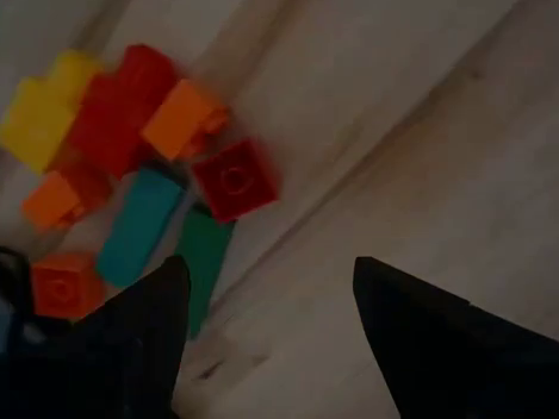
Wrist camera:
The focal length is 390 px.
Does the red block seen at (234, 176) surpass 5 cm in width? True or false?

False

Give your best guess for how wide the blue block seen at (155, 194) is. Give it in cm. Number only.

2.6

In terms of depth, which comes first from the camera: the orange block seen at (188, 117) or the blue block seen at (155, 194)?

orange block

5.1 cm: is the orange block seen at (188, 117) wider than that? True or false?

False

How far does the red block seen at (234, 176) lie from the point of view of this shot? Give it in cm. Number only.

18.2

